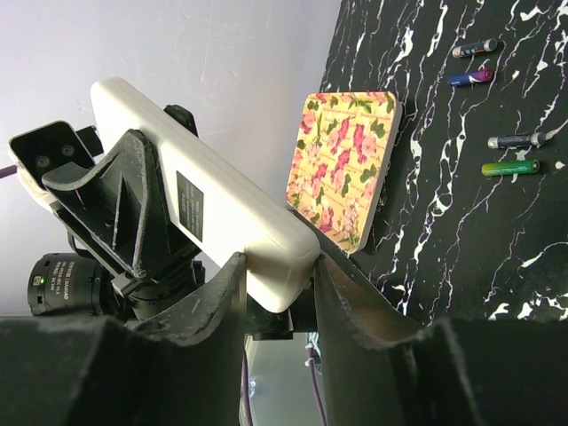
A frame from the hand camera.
the black printed label side relative to gripper (left/right) - left
lateral correction for the floral tray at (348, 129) - 9.6 cm right
the green battery L/R of the gripper - right
the black printed label along-axis offset from the jaw tips - 2.2 cm
